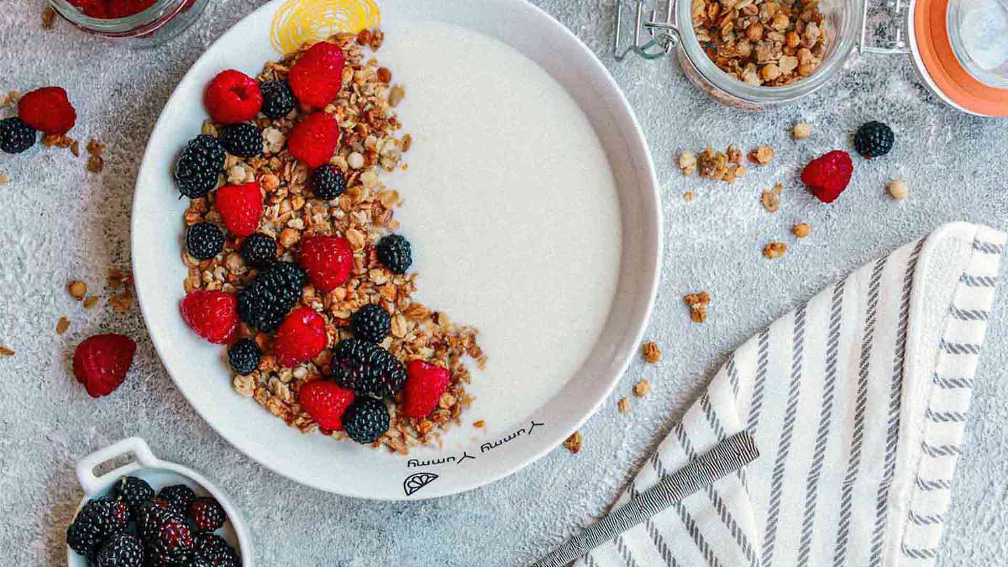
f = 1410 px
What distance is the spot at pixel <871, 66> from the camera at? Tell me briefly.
The spot at pixel <871, 66> sits about 22.3 inches away.
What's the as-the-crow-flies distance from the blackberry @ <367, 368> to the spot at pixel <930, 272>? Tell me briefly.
About 8.9 inches, straight-line.
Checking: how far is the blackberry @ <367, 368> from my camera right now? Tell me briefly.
20.6 inches.
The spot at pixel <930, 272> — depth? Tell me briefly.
Estimated at 22.1 inches.
